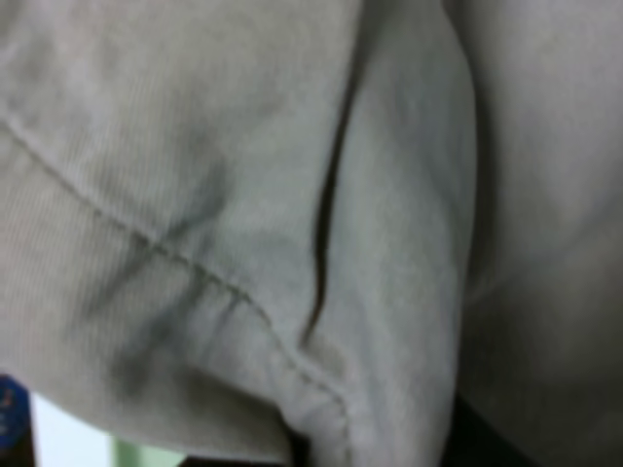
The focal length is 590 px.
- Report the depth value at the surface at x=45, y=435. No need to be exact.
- approx. 0.24 m
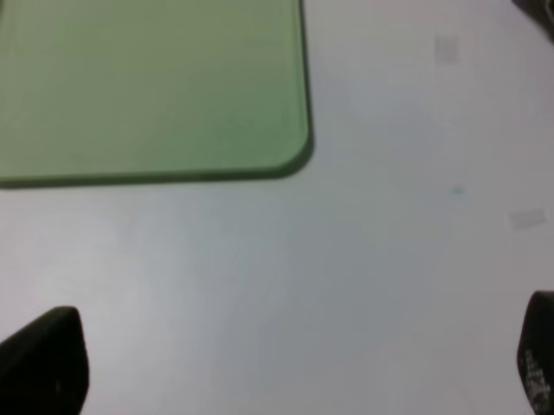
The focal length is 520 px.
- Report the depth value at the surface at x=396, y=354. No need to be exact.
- approx. 0.35 m
